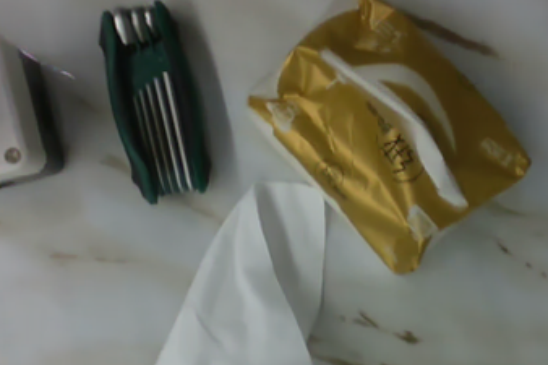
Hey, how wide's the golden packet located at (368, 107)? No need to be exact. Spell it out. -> Five inches.
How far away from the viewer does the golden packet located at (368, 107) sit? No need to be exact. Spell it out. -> Fourteen inches.
